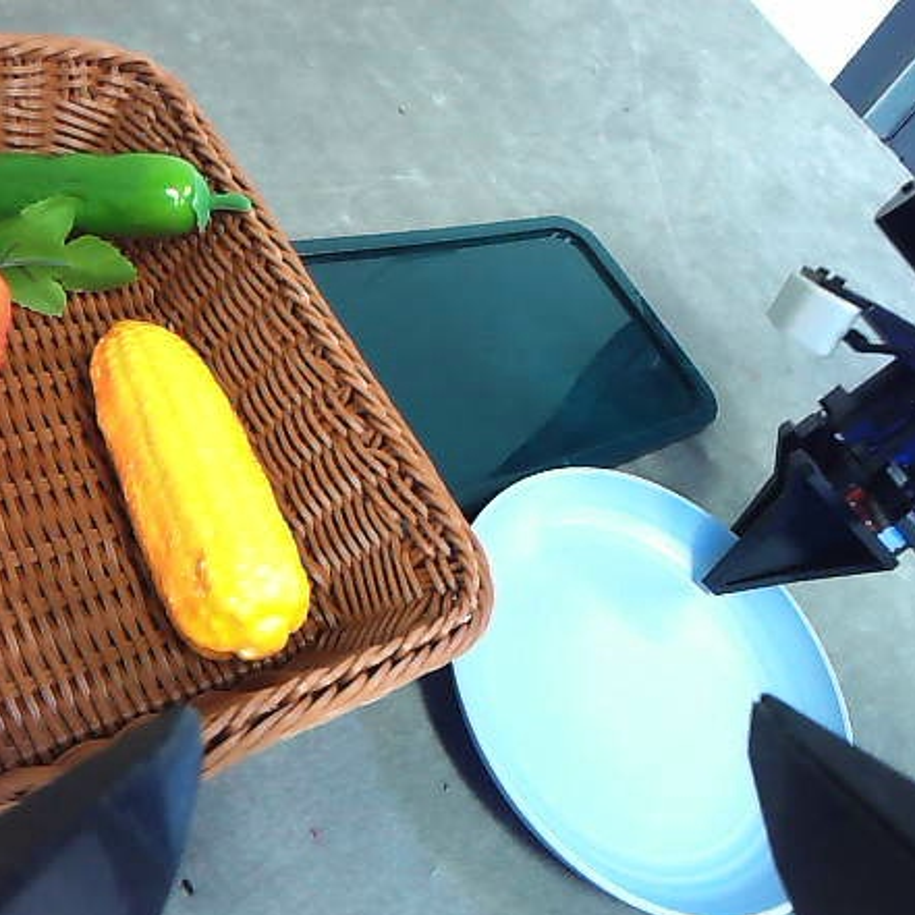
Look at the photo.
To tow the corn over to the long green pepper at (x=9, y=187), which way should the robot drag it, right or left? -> left
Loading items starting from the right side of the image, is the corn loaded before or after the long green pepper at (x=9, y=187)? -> before
